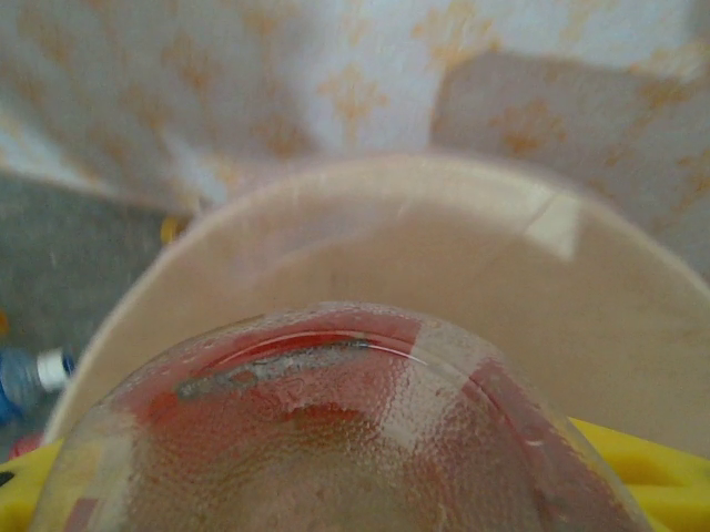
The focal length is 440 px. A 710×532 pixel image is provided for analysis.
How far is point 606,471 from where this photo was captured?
6.3 centimetres

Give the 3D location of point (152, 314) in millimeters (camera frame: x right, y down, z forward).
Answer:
(-83, 21, 173)

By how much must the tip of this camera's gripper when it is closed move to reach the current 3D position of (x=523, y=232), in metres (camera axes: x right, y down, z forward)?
(0.078, -0.050, 0.115)

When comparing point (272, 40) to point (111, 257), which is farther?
point (111, 257)

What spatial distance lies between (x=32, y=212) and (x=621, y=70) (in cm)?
66.0

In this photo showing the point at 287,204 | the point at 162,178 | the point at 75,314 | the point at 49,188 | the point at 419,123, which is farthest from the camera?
the point at 49,188

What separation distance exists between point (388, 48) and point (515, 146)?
0.423 feet

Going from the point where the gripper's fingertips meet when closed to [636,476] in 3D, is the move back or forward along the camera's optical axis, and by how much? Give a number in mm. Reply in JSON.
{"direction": "back", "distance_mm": 32}

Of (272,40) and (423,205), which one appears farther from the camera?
(272,40)

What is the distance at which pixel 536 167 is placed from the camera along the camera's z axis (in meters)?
0.36

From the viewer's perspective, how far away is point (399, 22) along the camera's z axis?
0.966 feet

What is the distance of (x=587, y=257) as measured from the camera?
201 millimetres

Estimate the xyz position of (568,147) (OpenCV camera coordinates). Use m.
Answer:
(0.165, -0.090, 0.340)

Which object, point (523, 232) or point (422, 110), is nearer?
point (523, 232)

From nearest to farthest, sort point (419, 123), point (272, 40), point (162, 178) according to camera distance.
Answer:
point (272, 40) < point (419, 123) < point (162, 178)

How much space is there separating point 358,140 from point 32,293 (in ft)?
1.37

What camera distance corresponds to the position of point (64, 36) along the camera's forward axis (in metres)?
0.38

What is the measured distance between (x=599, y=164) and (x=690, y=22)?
112 millimetres

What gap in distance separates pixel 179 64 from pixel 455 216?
0.30 m

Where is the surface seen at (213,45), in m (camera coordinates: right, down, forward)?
(-0.118, -0.176, 0.349)

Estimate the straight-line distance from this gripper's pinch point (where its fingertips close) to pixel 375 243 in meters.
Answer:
0.13

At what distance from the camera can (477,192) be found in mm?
207

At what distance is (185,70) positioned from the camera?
1.238ft

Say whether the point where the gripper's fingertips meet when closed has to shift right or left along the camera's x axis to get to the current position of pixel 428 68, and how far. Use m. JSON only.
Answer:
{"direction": "right", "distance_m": 0.050}

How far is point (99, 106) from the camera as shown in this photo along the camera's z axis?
44.6 centimetres

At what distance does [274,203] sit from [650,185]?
1.040ft

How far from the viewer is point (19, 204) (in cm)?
56.3
